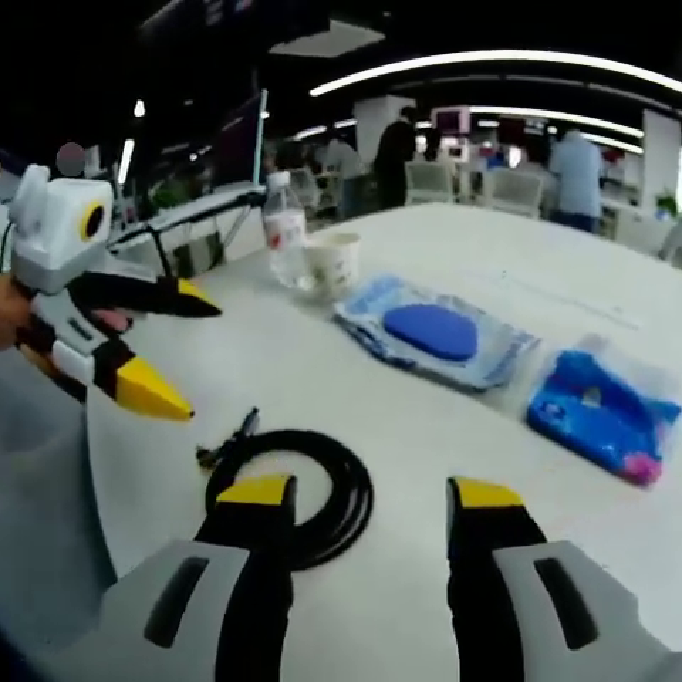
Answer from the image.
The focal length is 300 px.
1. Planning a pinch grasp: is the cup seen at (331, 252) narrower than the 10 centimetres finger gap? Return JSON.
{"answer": true}
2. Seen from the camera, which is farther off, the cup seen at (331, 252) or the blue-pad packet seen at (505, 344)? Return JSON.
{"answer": "cup"}
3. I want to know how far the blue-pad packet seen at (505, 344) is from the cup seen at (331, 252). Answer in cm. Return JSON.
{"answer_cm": 21.7}
